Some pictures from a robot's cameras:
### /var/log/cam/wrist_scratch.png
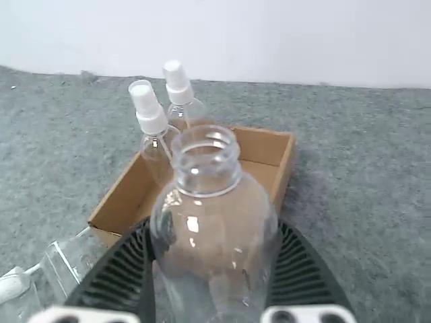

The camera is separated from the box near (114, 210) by 12 inches.
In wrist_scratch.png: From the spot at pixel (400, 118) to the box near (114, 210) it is 14 inches.
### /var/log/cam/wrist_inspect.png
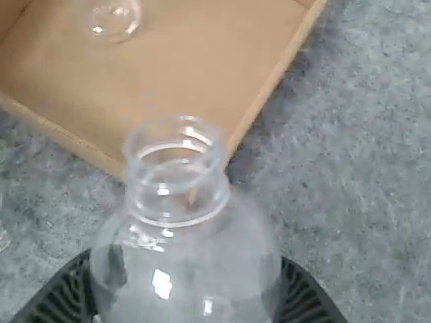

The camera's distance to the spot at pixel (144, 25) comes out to 11 inches.
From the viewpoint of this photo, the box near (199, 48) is 11 inches away.
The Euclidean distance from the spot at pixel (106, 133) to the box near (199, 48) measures 3 inches.
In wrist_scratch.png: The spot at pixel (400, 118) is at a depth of 15 inches.
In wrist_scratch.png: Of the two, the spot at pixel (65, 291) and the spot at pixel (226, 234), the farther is the spot at pixel (65, 291).
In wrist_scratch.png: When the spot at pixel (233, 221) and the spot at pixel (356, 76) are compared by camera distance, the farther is the spot at pixel (356, 76).
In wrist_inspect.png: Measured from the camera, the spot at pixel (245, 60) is 11 inches away.
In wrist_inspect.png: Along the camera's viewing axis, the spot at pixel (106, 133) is 10 inches out.
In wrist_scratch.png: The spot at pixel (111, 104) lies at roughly 19 inches from the camera.
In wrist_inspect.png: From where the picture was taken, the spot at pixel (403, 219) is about 11 inches away.
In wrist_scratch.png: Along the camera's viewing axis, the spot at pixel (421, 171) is 13 inches out.
